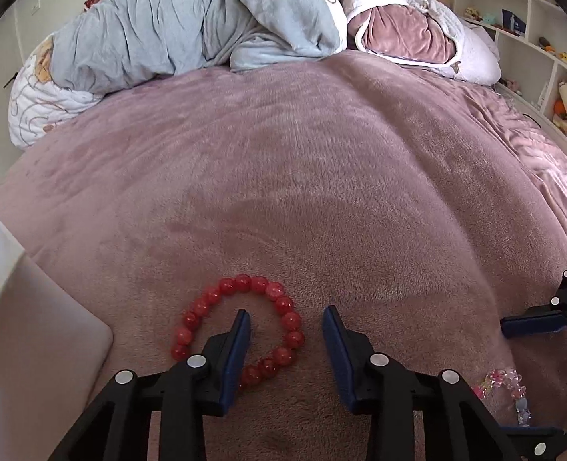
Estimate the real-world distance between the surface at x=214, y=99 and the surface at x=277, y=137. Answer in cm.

About 19.7 cm, straight-line.

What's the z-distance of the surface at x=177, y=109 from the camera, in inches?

Depth: 13.6 in.

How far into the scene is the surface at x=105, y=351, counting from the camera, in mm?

Close to 109 mm.

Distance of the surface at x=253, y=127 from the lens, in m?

0.241 m or so.

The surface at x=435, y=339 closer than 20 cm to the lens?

yes

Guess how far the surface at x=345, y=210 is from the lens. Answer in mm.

Looks like 152 mm.

